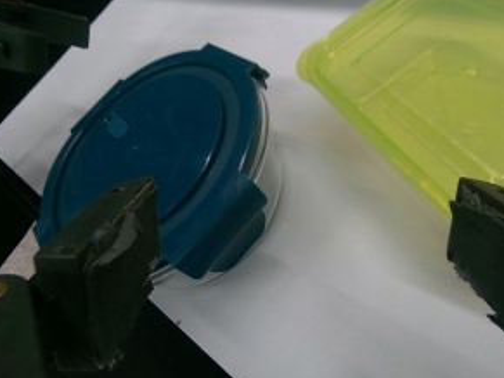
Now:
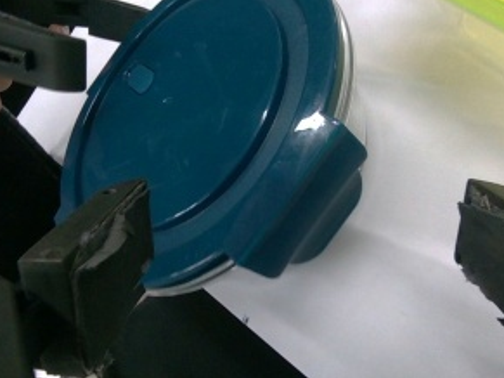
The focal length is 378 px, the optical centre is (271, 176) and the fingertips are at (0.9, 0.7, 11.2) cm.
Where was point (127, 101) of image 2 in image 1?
[104, 143]
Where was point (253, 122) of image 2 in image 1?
[197, 169]
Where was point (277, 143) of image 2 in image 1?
[213, 182]
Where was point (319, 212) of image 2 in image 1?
[231, 234]
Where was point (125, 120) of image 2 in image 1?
[100, 156]
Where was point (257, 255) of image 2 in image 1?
[188, 259]
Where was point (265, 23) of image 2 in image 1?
[214, 101]
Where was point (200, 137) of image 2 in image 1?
[158, 175]
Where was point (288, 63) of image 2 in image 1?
[225, 131]
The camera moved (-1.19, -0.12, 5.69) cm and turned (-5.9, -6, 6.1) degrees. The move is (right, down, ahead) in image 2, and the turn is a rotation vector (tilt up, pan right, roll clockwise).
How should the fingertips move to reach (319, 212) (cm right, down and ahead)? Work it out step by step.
Same point in image 1: (231, 234)
Lens distortion: small
Without the rotation = (231, 234) rotated by (5.9, 6, -6.1) degrees = (275, 196)
Parallax in x = 275 - 319 = -44 px
Pixels from centre = 275 - 271 = 4 px
Depth = (focal length * move right - pixels from centre * move ahead) / parallax = (378 * (-1.19) - 4 * 5.69) / (-44) = (-449.82 - 22.76) / (-44) = -472.58 / (-44) = 10.7 cm
Right of the camera = (x - centre x) * depth / focal length = (319 - 271) * 10.7 / 378 = 1.4 cm
Down from the camera = (y - centre y) * depth / focal length = (212 - 176) * 10.7 / 378 = 1.0 cm
Offset = (right, down, depth) - fingertips = (1.4, 1.0, 10.7) - (0.9, 0.7, 11.2) = (0.5, 0.3, -0.5) cm
Would closing now pinch that exact spot? yes
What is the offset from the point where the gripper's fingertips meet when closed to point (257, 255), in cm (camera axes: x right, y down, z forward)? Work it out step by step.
Same point in image 1: (188, 259)
Lens distortion: small
Without the rotation = (188, 259) rotated by (5.9, 6, -6.1) degrees = (237, 224)
Parallax in y = 224 - 255 = -31 px
Pixels from centre = 224 - 176 = 48 px
Depth = (focal length * move down - pixels from centre * move ahead) / parallax = (378 * (-0.12) - 48 * 5.69) / (-31) = (-45.36 - 273.12) / (-31) = -318.48 / (-31) = 10.3 cm
Right of the camera = (x - centre x) * depth / focal length = (257 - 271) * 10.3 / 378 = -0.4 cm
Down from the camera = (y - centre y) * depth / focal length = (255 - 176) * 10.3 / 378 = 2.2 cm
Offset = (right, down, depth) - fingertips = (-0.4, 2.2, 10.3) - (0.9, 0.7, 11.2) = (-1.3, 1.5, -0.9) cm
Would closing now pinch that exact spot? maybe
